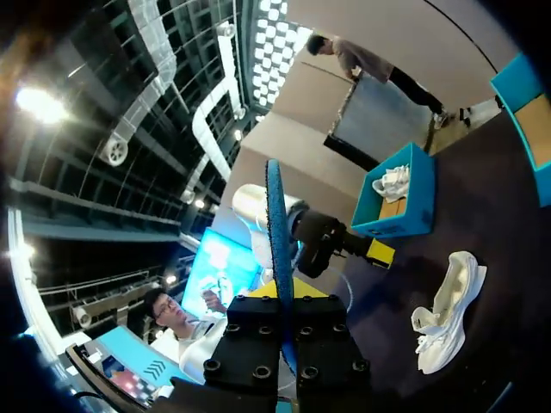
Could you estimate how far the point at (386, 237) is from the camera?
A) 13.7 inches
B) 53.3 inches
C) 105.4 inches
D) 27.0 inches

D)

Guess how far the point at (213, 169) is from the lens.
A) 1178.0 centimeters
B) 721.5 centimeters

B)

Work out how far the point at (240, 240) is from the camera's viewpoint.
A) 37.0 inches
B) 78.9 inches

B)

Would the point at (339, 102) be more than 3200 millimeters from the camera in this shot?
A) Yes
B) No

B)

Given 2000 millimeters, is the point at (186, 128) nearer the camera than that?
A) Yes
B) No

B)

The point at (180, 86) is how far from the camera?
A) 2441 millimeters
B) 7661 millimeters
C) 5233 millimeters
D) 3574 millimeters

D)

